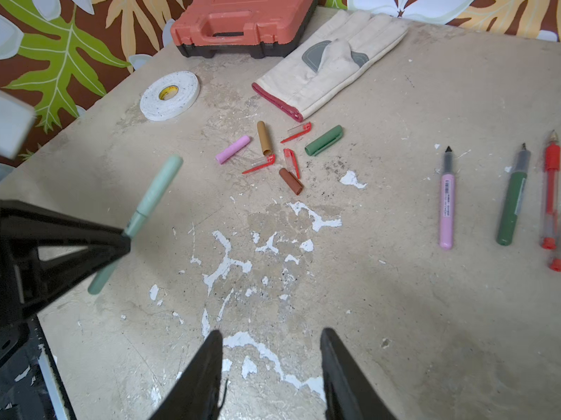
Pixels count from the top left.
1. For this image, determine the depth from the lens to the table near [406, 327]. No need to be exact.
about 22 cm
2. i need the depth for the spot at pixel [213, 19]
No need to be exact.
about 46 cm
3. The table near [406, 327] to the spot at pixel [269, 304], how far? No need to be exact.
about 13 cm
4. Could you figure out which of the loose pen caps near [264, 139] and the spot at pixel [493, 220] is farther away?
the loose pen caps near [264, 139]
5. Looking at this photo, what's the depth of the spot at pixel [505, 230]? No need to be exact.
about 24 cm
